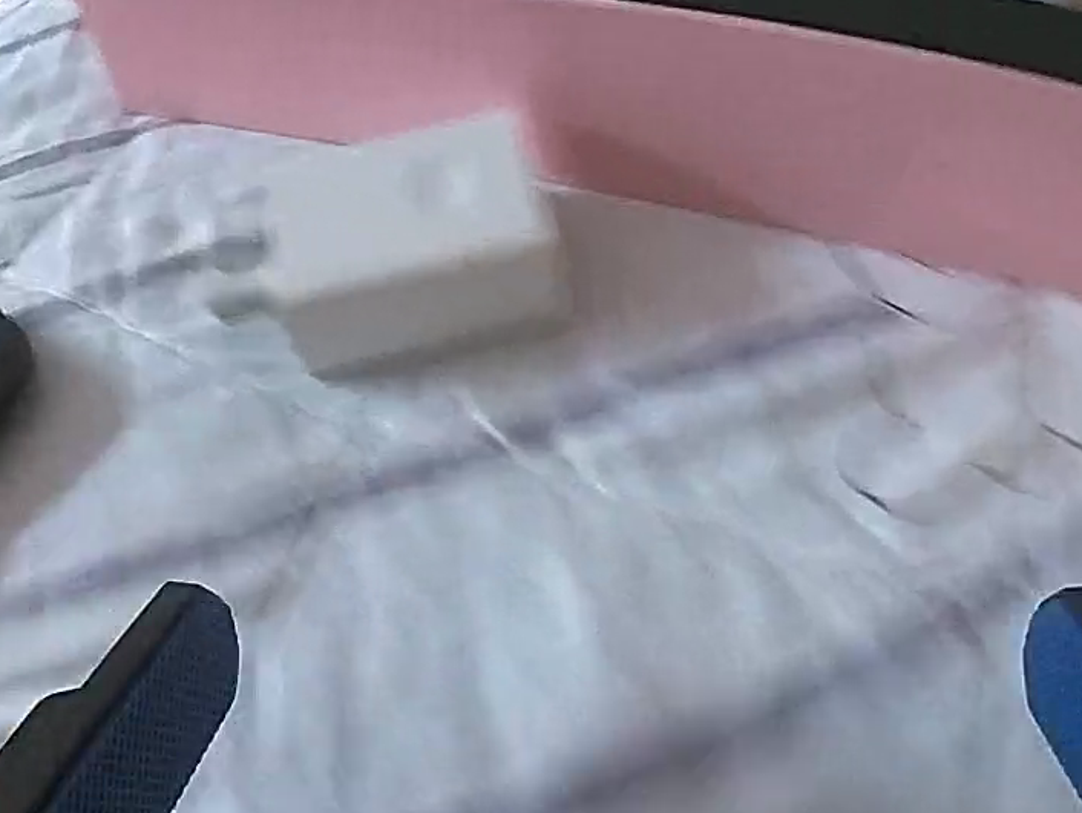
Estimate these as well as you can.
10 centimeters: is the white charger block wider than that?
No
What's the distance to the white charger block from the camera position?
Somewhere near 15.6 centimeters.
